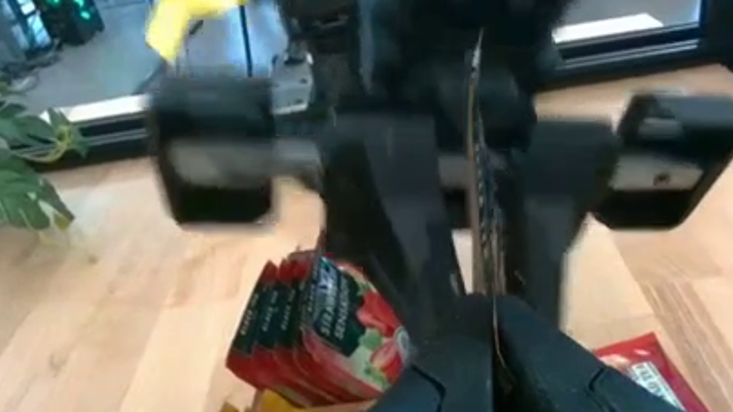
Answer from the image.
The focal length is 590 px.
> How far is the spot at (303, 155) to the spot at (87, 42)? (Unit: cm) A rough figure will do.
roughly 434cm
> How far back from the lens is the spot at (162, 391)? (Unit: cm) A rough figure will do.
It's roughly 32cm from the lens.
> Compare the depth of the spot at (519, 282) and the spot at (100, 371). Which is farther?
The spot at (100, 371) is further.
